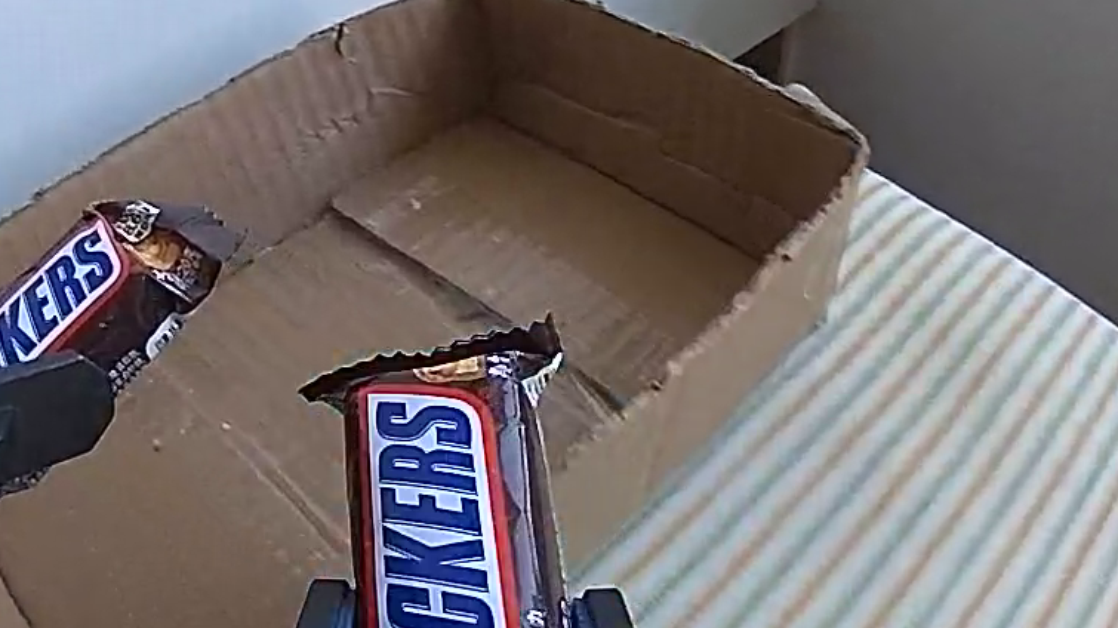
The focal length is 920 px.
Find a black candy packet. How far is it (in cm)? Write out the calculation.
Pixel: (452, 519)
Endpoints: (357, 617), (565, 599)
Size in pixels = √((565 - 357)² + (617 - 599)²) = 209 px
Actual size ≈ 2.5 cm
Depth = focal length × actual size / size in pixels = 920 × 2.5 / 209 = 11.0 cm
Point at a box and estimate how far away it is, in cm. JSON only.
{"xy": [452, 165], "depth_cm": 32.4}
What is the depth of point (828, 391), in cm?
25.2
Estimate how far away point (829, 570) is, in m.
0.216
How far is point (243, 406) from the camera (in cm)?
26.4
